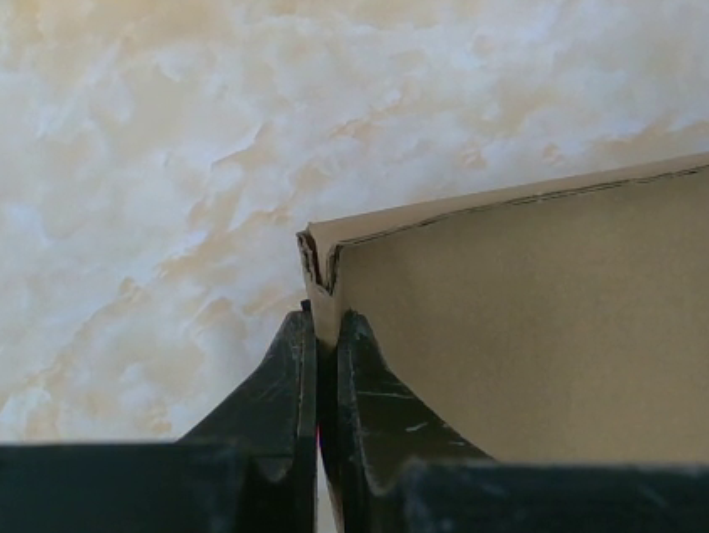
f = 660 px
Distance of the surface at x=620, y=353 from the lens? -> 201 mm.
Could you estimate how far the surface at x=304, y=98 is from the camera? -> 257 mm.
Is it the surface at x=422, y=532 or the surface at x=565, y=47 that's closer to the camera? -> The surface at x=422, y=532.
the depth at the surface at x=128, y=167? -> 255 mm.
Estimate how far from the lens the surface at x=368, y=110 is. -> 254 mm.
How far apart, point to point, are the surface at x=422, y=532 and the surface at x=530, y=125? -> 235 mm.
